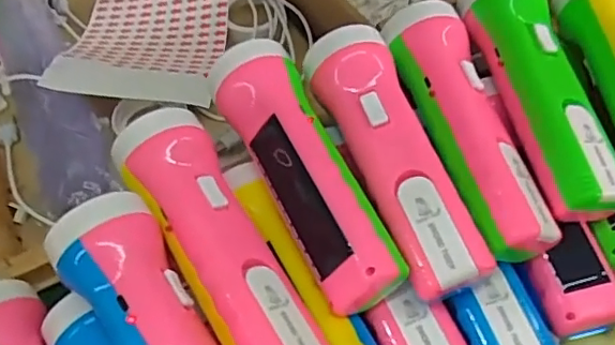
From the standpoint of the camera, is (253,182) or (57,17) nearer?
(253,182)

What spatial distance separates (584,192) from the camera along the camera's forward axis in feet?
1.043

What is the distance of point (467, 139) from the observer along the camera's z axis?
0.335 meters

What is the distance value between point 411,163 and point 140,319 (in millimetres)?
157

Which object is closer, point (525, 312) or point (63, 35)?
point (525, 312)

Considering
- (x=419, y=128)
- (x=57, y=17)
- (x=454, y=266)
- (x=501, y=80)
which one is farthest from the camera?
(x=57, y=17)

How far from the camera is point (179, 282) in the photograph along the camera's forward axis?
29.5 cm

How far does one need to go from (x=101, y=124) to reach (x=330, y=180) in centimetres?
20.6

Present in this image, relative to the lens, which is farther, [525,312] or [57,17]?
[57,17]

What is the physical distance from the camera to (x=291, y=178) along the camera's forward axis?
1.146 feet

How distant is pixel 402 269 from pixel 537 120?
121mm

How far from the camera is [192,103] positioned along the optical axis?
1.402 ft

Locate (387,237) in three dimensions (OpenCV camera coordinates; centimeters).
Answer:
(4.0, 3.3, 30.5)

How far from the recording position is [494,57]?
1.226 ft

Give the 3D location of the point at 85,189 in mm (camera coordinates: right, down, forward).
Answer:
(-138, 10, 377)

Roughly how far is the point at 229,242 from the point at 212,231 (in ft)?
0.034

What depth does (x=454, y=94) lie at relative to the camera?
34.9cm

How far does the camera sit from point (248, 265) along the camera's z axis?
0.302 metres

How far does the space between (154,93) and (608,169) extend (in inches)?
11.40

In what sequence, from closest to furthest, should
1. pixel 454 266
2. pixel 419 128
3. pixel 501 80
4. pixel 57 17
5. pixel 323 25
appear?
pixel 454 266 < pixel 419 128 < pixel 501 80 < pixel 323 25 < pixel 57 17

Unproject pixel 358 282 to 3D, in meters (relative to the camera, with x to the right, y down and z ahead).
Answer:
(0.024, 0.053, 0.292)

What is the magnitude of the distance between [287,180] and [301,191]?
11 mm

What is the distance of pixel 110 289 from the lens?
275 millimetres
